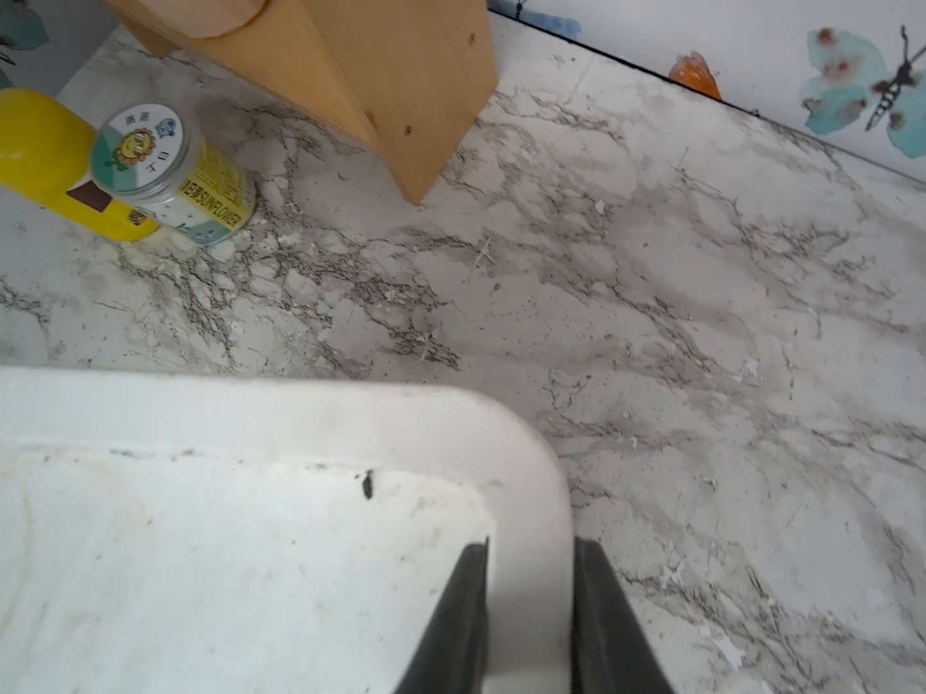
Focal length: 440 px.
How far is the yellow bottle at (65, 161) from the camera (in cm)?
31.7
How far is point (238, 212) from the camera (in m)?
0.40
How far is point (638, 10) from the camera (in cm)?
40.6
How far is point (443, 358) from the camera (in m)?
0.37
